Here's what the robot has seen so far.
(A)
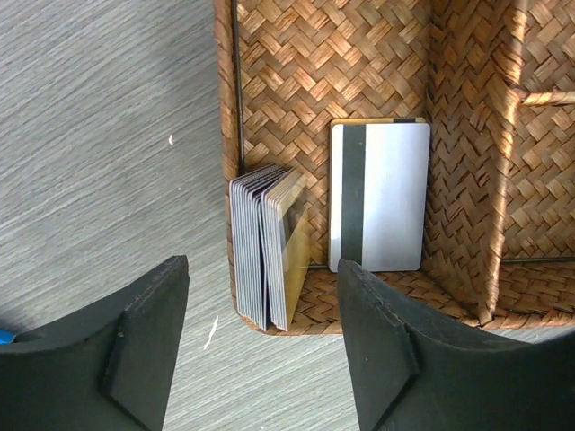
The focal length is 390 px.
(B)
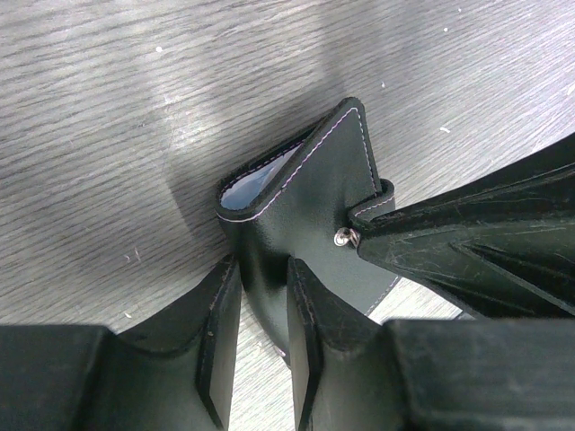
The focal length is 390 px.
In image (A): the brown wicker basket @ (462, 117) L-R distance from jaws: right 9 centimeters
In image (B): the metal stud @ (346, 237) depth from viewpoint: 16 centimeters
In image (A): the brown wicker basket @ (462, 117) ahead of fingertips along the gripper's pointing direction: 7 centimeters
